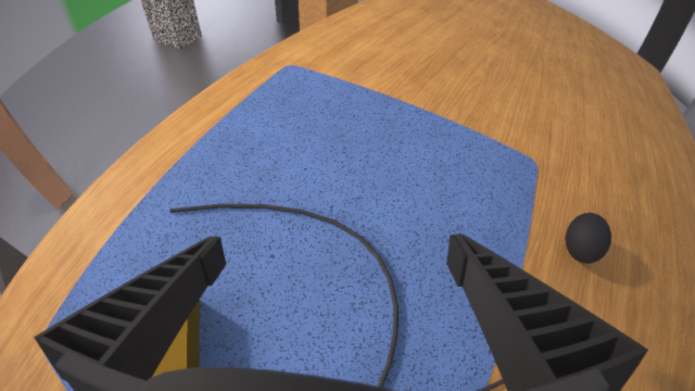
Should you shift left or right to be lined up with the ball? Answer in a sentence.
From the hand's current position, the ball is to the right.
Quick check: fingertips to the ball, along the approach axis, how far? Answer in a sentence.
Moving straight along its axis, the tool tip reaches the level of the ball after 0.066 meters.
What's the spacing between the jaw tips and the surface at 232,251? Answer in a sentence.
The separation between the fingertips and the surface at 232,251 measures 0.121 meters.
Should the end effector go left or right so it's aligned with the surface at 476,92? Answer in a sentence.
Relative to my fingers, the surface at 476,92 is on my right.
Guess how far the surface at 476,92 is from the lens. Answer in a sentence.
Along the camera's viewing axis, the surface at 476,92 is 0.329 meters out.
Ignoring left-right and up-down, how far ahead of the fingers along the tool axis is the surface at 222,316? Answer in a sentence.
The remaining forward travel before the fingers are even with the surface at 222,316 is 0.040 meters.
